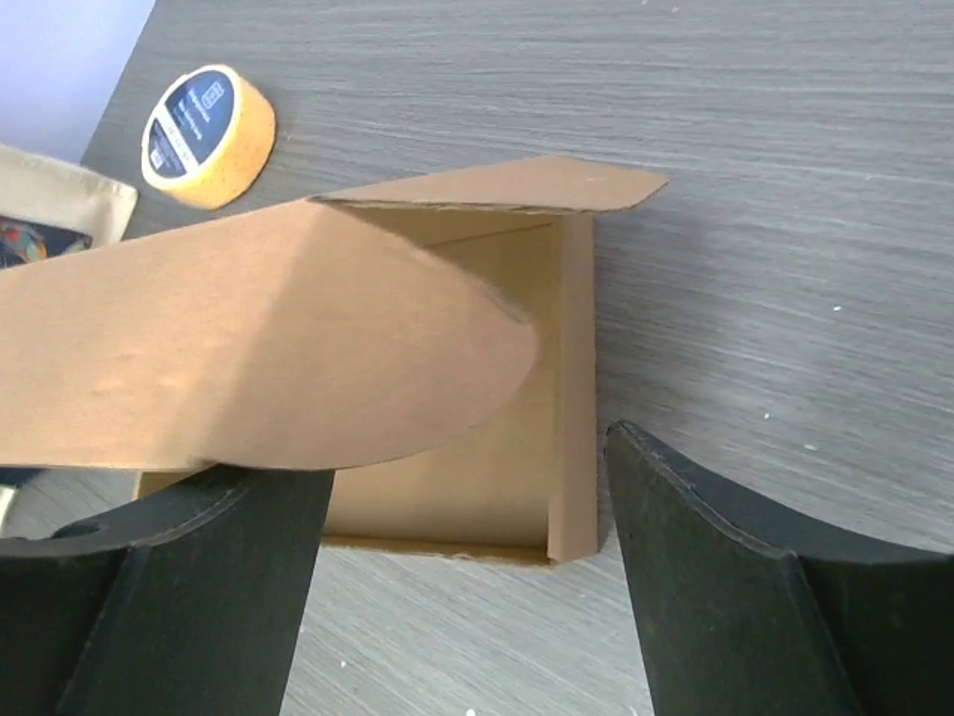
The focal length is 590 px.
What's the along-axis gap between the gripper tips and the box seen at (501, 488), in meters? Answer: 0.061 m
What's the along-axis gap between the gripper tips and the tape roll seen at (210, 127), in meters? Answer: 0.326 m
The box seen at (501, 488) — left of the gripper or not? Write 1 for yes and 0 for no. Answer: 0
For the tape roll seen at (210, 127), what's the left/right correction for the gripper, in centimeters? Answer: 19.9 cm to the left
